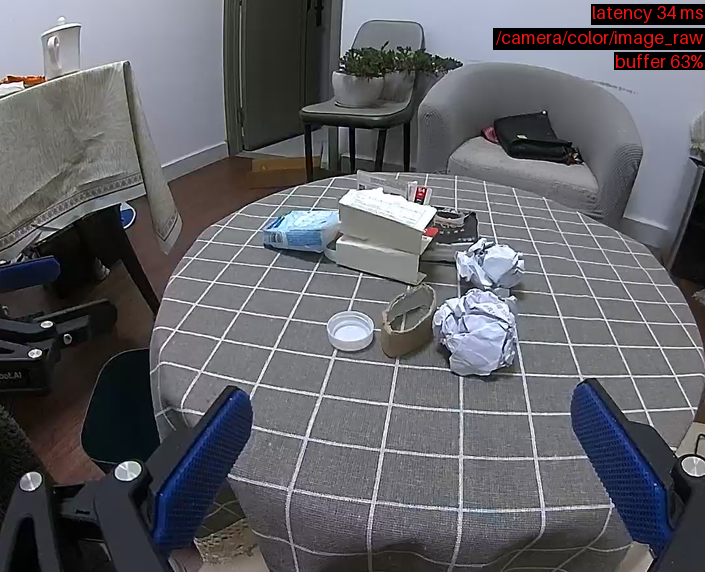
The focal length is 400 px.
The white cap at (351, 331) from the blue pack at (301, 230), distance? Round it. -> About 12 centimeters.
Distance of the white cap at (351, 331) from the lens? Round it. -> About 27 centimeters.
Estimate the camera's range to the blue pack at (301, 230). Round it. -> About 34 centimeters.
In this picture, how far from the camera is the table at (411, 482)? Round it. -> About 18 centimeters.
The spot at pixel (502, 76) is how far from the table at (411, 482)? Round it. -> About 160 centimeters.
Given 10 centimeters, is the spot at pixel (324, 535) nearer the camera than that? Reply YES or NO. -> NO.
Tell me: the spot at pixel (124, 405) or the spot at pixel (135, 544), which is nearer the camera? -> The spot at pixel (135, 544).
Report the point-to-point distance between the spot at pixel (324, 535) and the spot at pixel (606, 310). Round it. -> About 27 centimeters.
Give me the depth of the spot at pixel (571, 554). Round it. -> About 16 centimeters.
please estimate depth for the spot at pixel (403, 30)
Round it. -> About 153 centimeters.
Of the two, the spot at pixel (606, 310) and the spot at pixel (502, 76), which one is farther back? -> The spot at pixel (502, 76).
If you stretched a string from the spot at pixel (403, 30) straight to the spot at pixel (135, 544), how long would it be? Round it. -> About 192 centimeters.
